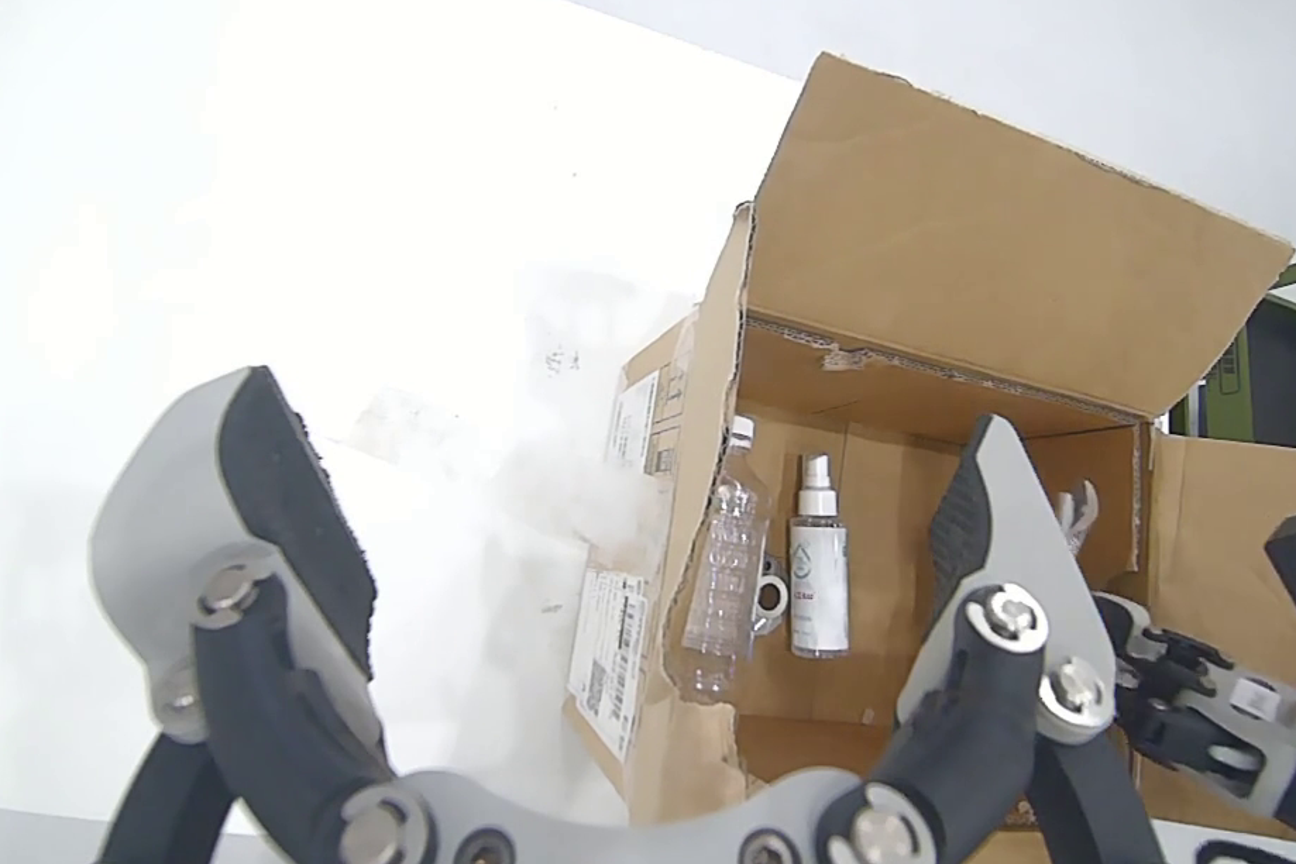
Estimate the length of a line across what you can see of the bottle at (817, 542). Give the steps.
True size ≈ 13.7 cm
Opposite edges: (815, 456), (821, 657)
Size in the image = √((821 − 815)² + (657 − 456)²) = 201 px
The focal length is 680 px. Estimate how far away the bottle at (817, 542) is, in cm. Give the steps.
Depth = focal length × true size ÷ size in the image = 680 × 13.7 ÷ 201 = 46.3 cm
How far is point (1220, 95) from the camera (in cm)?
172.7
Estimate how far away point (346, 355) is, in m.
0.431
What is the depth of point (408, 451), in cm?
43.4
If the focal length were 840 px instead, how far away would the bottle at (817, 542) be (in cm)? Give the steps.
Depth = focal length × true size ÷ size in the image = 840 × 13.7 ÷ 201 = 57.3 cm
